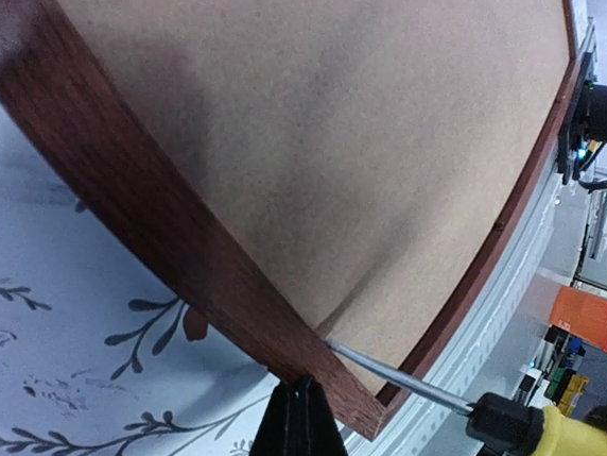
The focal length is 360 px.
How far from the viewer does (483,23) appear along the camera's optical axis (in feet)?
0.388

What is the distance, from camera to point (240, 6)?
60mm

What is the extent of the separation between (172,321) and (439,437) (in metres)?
0.280

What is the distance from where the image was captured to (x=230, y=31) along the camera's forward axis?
0.199ft

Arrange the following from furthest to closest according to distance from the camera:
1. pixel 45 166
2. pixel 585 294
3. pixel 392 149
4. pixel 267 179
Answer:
pixel 585 294 → pixel 392 149 → pixel 267 179 → pixel 45 166

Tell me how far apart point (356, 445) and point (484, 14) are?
0.679 ft

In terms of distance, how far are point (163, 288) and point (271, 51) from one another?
0.056m

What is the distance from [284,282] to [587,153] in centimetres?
42.1

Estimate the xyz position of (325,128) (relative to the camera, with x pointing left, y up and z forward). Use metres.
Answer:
(-0.005, 0.023, 0.082)

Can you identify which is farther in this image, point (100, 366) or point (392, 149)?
point (392, 149)

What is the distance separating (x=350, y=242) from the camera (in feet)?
0.323

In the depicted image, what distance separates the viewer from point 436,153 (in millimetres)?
115

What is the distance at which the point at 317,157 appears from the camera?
83mm

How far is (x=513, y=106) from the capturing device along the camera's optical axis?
0.501 ft

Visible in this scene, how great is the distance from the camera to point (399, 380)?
9.9 cm

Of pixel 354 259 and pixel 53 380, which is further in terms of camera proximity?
pixel 354 259

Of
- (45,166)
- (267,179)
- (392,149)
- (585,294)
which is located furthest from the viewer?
(585,294)

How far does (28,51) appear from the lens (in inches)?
1.47

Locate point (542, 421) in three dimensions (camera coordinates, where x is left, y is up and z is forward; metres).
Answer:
(-0.060, -0.049, 0.069)

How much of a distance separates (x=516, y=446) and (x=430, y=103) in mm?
102

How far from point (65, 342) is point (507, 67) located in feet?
0.636

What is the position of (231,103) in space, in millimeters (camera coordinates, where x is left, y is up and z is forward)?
(14, 24, 66)
